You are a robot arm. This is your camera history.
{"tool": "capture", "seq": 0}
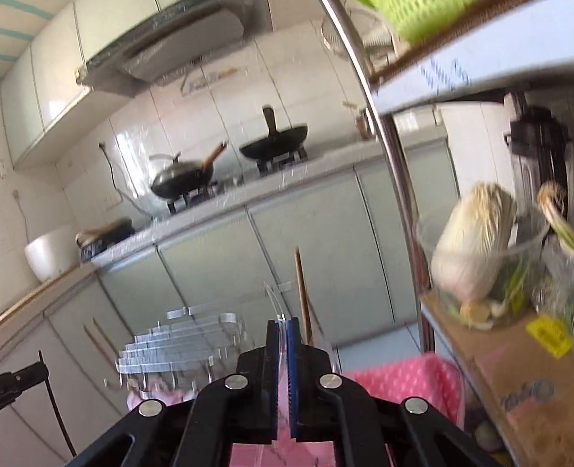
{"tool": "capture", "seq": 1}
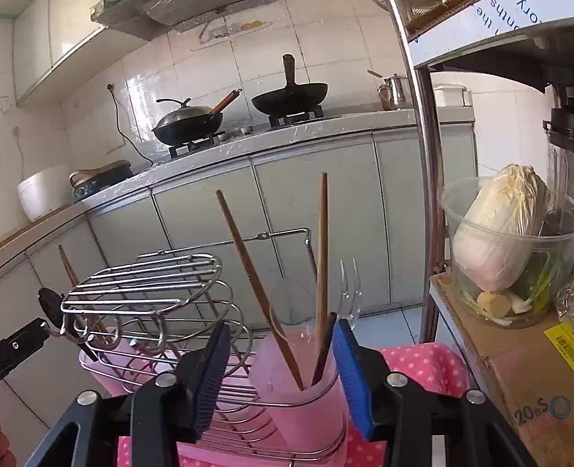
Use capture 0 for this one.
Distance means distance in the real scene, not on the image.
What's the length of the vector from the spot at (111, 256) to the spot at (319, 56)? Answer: Approximately 142.0 centimetres.
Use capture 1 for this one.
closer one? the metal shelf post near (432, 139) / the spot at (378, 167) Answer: The metal shelf post near (432, 139).
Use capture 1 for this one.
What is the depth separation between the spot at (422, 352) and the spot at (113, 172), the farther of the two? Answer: Approximately 73.1 centimetres.
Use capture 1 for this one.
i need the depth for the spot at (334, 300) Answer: Approximately 105.3 centimetres.
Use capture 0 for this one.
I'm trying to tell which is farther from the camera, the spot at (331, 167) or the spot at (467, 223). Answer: The spot at (331, 167).
